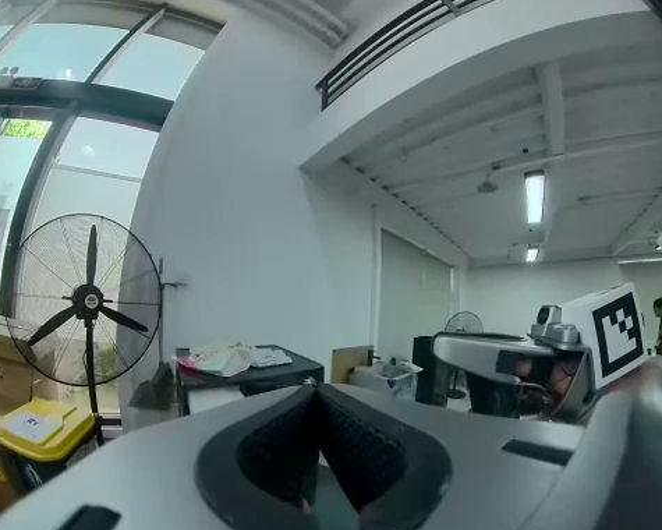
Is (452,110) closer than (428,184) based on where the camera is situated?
Yes

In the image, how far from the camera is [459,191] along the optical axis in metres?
2.51

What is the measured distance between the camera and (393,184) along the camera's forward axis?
2592 mm

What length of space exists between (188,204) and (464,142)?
2.35 m

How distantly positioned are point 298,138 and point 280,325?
5.724 feet

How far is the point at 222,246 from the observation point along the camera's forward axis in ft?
4.34

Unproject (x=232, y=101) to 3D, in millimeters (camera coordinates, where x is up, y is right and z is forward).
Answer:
(1412, -791, 1441)

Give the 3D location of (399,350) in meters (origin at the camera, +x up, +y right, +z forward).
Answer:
(-1.293, 1.067, 3.017)

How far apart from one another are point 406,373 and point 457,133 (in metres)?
2.26

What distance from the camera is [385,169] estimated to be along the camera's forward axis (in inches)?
90.60

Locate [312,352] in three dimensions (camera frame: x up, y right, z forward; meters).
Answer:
(-0.762, -0.151, 1.736)

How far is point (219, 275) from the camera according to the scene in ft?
4.22

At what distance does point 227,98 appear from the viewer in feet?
4.65

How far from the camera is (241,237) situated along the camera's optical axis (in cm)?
142.7

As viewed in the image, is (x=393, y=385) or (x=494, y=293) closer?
(x=393, y=385)

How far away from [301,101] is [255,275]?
194.3cm

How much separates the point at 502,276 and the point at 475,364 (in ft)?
20.64

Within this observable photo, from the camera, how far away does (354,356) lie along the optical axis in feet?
6.86

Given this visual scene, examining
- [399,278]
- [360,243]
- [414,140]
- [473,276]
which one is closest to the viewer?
[414,140]

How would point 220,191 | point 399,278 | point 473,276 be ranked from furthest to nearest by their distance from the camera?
point 473,276 → point 399,278 → point 220,191

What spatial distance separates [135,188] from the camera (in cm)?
117.9

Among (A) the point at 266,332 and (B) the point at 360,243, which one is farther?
(B) the point at 360,243

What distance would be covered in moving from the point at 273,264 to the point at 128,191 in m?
1.28
